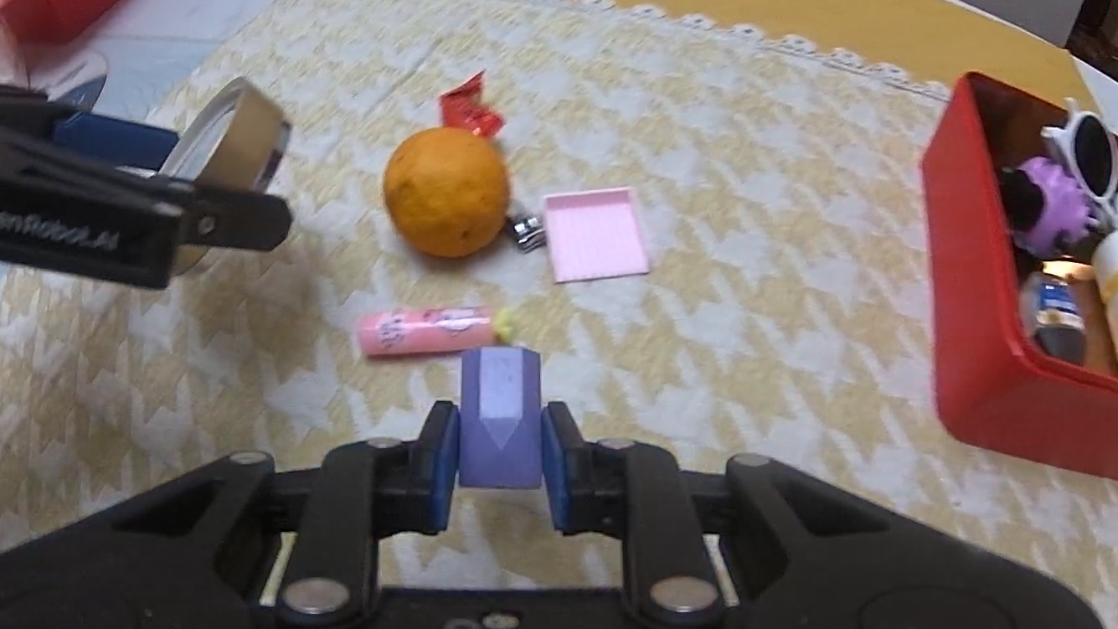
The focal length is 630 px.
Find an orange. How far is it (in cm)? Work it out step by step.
Location: (448, 193)
Endpoints: (446, 127), (446, 257)
Size in pixels = 257 - 127 = 130 px
Physical size ≈ 5.4 cm
Distance = focal length × physical size / size in pixels = 630 × 5.4 / 130 = 26.2 cm
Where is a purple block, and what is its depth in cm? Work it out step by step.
Location: (499, 378)
Endpoints: (500, 346), (500, 487)
Size in pixels = 487 - 346 = 141 px
Physical size ≈ 3.3 cm
Distance = focal length × physical size / size in pixels = 630 × 3.3 / 141 = 14.7 cm
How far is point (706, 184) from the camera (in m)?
0.30
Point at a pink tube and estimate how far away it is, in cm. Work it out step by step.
Location: (439, 328)
Endpoints: (357, 335), (509, 327)
Size in pixels = √((509 - 357)² + (335 - 327)²) = 152 px
Physical size ≈ 6.0 cm
Distance = focal length × physical size / size in pixels = 630 × 6.0 / 152 = 24.9 cm
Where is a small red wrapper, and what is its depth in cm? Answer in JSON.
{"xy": [462, 105], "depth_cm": 31.4}
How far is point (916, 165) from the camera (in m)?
0.30
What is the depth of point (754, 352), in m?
0.24
